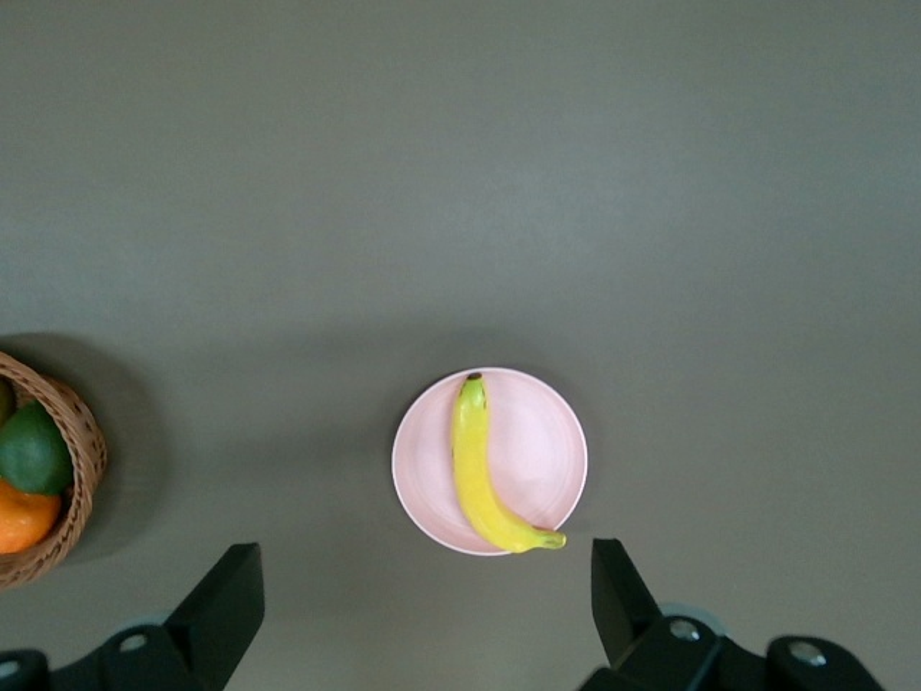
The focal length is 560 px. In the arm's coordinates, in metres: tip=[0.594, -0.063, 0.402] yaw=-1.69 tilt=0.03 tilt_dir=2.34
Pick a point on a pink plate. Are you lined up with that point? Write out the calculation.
Pink plate: at (540, 439)
Spot straight below the gripper: (456, 352)
Gap right in the picture ~ 0.085 m
Gap up in the picture ~ -0.090 m
Picture right, in the arm's axes = (cos(yaw), sin(yaw)) = (cos(-1.69), sin(-1.69)) = (-0.119, -0.993)
Picture up, in the arm's axes = (-sin(yaw), cos(yaw)) = (0.993, -0.119)
Move = gap right * picture right + gap up * picture up = 0.085 * (-0.119, -0.993) + (-0.090) * (0.993, -0.119) = (-0.099, -0.074) m
Goal = tip + move = (0.594, -0.063) + (-0.099, -0.074) = (0.495, -0.137) m
Length of the move = sqrt((-0.099)**2 + (-0.074)**2) = 0.124 m
Lined up (within 0.02 m)? 0.124 >= 0.02, so no
